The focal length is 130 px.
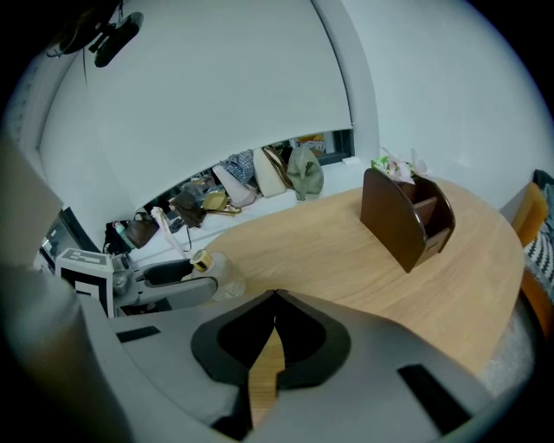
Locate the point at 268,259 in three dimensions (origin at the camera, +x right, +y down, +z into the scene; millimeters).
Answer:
(-17, 75, 268)

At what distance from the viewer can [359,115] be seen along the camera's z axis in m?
0.60

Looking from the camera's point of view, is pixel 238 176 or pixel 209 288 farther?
pixel 238 176

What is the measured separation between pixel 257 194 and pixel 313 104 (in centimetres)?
64.1

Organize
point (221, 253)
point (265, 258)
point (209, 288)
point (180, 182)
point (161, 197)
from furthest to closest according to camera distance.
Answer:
point (161, 197)
point (180, 182)
point (265, 258)
point (221, 253)
point (209, 288)

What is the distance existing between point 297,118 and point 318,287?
84.4cm

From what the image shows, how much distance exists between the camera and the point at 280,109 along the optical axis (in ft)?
1.98

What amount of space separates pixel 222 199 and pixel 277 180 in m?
0.34

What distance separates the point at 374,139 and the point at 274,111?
1.987 feet

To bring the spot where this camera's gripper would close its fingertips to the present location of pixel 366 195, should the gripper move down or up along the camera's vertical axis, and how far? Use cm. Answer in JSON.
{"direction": "up", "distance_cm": 10.6}

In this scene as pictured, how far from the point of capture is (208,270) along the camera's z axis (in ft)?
0.56

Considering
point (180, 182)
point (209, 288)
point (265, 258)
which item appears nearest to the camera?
point (209, 288)

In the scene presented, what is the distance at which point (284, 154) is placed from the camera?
3.105ft

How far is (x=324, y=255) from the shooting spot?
234 mm

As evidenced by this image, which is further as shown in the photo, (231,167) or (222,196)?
(222,196)

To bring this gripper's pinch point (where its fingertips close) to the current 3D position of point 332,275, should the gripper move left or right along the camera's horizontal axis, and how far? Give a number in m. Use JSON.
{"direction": "right", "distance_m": 0.099}

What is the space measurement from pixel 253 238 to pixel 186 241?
690 mm

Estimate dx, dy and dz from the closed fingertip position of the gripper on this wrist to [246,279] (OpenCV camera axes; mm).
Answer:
(-53, 57, 133)

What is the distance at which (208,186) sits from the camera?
3.965 feet

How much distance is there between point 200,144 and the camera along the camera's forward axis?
639 millimetres

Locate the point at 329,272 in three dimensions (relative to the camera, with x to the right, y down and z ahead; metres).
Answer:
(0.088, 0.084, 0.204)

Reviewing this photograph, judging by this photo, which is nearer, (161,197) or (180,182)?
(180,182)

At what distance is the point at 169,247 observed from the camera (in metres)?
0.80

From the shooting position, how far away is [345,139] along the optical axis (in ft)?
2.75

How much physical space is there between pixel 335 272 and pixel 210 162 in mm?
841

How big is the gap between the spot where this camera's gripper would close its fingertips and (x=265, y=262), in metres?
0.16

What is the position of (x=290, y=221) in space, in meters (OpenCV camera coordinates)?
(0.036, -0.003, 0.350)
